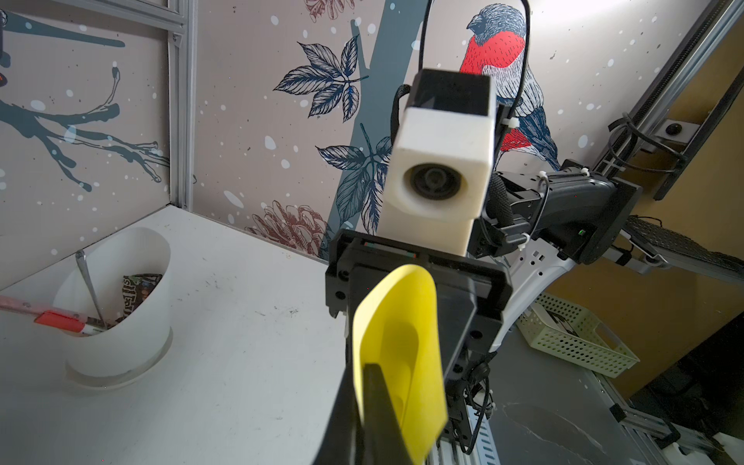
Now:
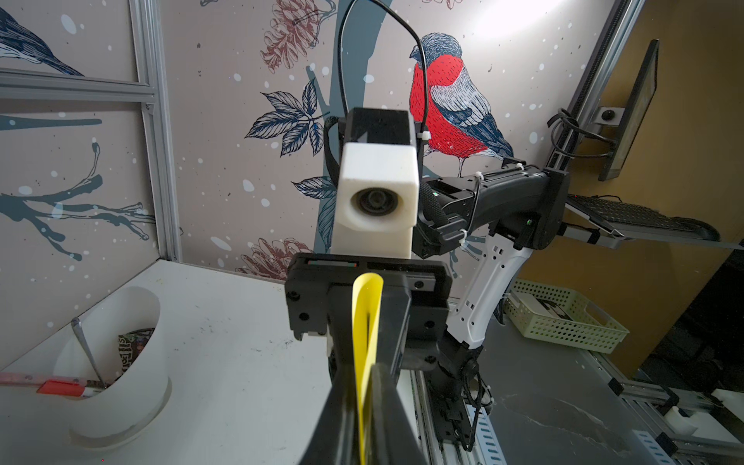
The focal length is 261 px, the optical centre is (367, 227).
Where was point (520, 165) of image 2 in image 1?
[585, 170]
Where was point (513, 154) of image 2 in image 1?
[557, 156]
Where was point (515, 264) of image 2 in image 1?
[554, 274]
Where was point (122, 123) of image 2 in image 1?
[146, 51]
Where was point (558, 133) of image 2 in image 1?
[614, 140]
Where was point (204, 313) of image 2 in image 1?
[211, 267]
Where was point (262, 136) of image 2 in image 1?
[292, 91]
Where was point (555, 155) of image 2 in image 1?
[602, 164]
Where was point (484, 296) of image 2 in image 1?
[513, 301]
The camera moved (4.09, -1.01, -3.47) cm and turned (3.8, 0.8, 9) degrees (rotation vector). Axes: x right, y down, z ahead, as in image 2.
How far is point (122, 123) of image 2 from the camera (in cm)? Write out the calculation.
Same point in image 1: (146, 51)
Lens distortion: small, but non-square pixels can throw off triangulation
Depth by eye: about 61.0 cm
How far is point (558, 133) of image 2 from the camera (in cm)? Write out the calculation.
Same point in image 1: (614, 140)
Lens distortion: small
Corrected for the turn = (614, 140) rotated by (-3.8, -0.8, -9) degrees = (587, 124)
Parallax in x = 587 - 558 = 29 px
Pixels from centre = 587 - 367 = 220 px
Depth = (focal length * move right - pixels from centre * move ahead) / parallax = (261 * 4.09 - 220 * (-3.47)) / 29 = (1067.49 - (-763.4)) / 29 = 1830.89 / 29 = 63.1 cm
